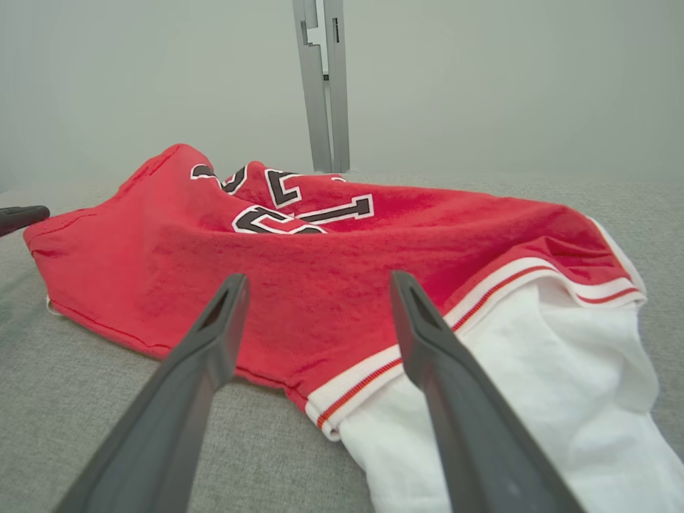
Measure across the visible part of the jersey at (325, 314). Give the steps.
Physical span ≈ 13.1 cm
Opposite edges: (309, 416), (347, 181)
Span in pixels = sqrt((347 - 309)^2 + (416 - 181)^2) = 238 px
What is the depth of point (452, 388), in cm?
6.9
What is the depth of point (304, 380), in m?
0.16
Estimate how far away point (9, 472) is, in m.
0.17
